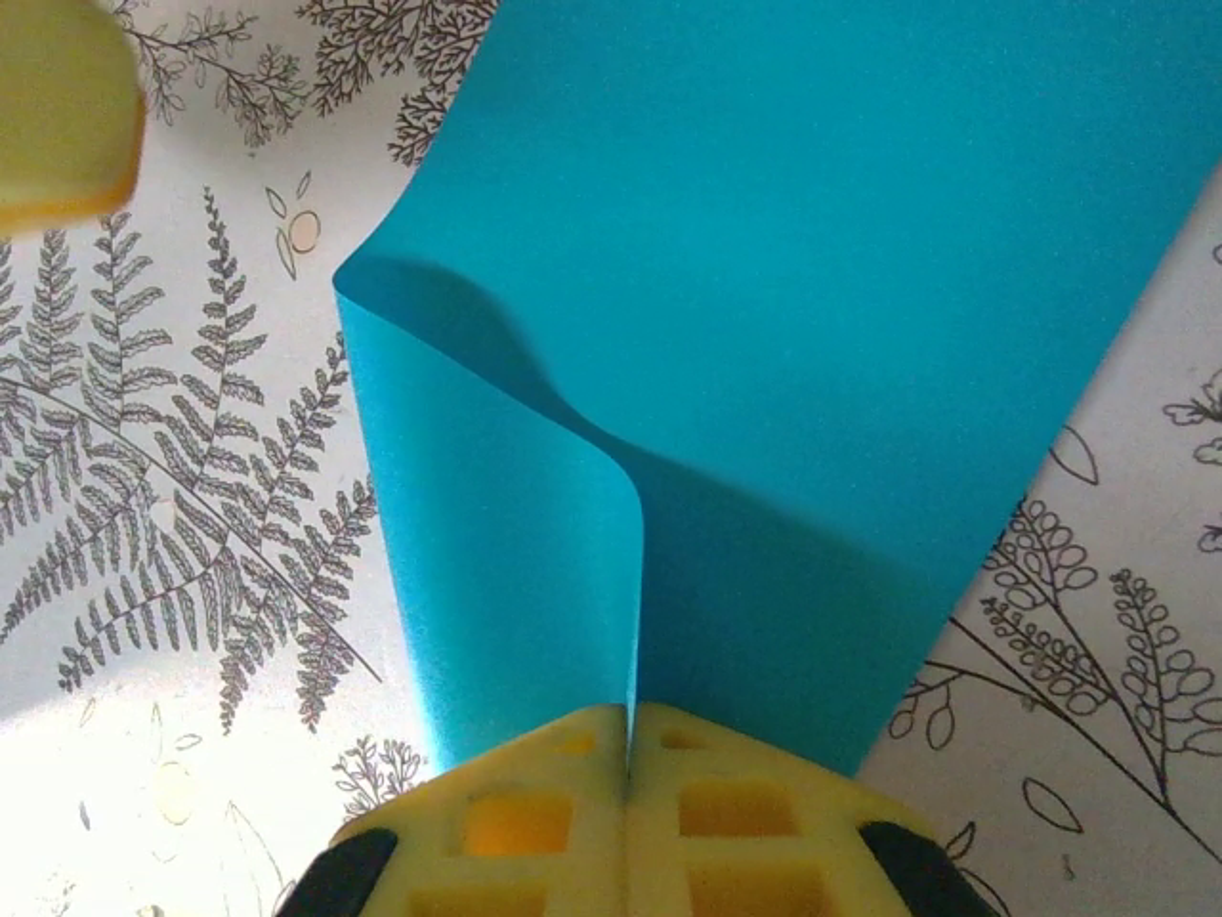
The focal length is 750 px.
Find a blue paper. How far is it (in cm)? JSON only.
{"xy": [739, 297], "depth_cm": 9.3}
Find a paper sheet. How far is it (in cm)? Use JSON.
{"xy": [176, 784], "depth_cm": 12.9}
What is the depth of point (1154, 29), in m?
0.078
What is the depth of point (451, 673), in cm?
10.7
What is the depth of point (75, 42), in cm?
6.2
